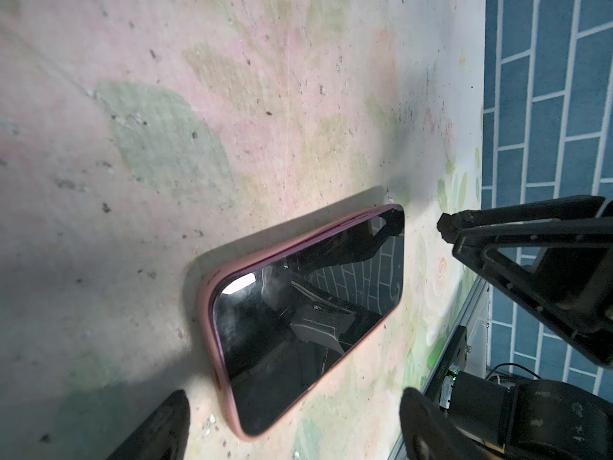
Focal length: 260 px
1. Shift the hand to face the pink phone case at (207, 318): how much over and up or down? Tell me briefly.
Jog 3.1 cm to the left and 2.4 cm up.
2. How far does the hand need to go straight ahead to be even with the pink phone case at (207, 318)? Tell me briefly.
Roughly 1.4 cm ahead of the tips.
